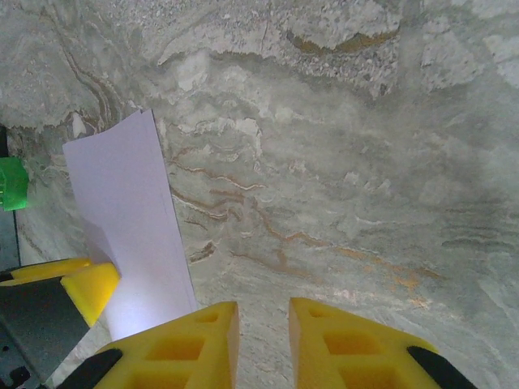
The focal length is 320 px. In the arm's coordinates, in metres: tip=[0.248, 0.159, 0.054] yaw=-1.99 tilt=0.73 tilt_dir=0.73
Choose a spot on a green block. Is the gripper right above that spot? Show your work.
Green block: pixel (13, 174)
Going straight down, the gripper lands at: (328, 271)
Gap right in the image: about -0.343 m
Gap up in the image: about 0.023 m
Image right, in the arm's axes = (cos(yaw), sin(yaw)) = (cos(-1.99), sin(-1.99)) = (-0.407, -0.913)
Image up, in the arm's axes = (-sin(yaw), cos(yaw)) = (0.913, -0.407)
Move = gap right * image right + gap up * image up = -0.343 * (-0.407, -0.913) + 0.023 * (0.913, -0.407) = (0.161, 0.304) m
Goal = tip + move = (0.248, 0.159) + (0.161, 0.304) = (0.409, 0.463) m
Distance to move = sqrt(0.161^2 + 0.304^2) = 0.344 m
Lined up (within 0.02 m)? 0.344 >= 0.02, so no
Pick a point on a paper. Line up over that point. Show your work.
Paper: pixel (116, 165)
Going straight down, the gripper lands at: (328, 271)
Gap right in the image: about -0.155 m
Gap up in the image: about 0.037 m
Image right, in the arm's axes = (cos(yaw), sin(yaw)) = (cos(-1.99), sin(-1.99)) = (-0.407, -0.913)
Image up, in the arm's axes = (-sin(yaw), cos(yaw)) = (0.913, -0.407)
Move = gap right * image right + gap up * image up = -0.155 * (-0.407, -0.913) + 0.037 * (0.913, -0.407) = (0.097, 0.126) m
Goal = tip + move = (0.248, 0.159) + (0.097, 0.126) = (0.345, 0.285) m
Distance to move = sqrt(0.097^2 + 0.126^2) = 0.159 m
Lined up to begin with (within 0.02 m)? 0.159 >= 0.02, so no
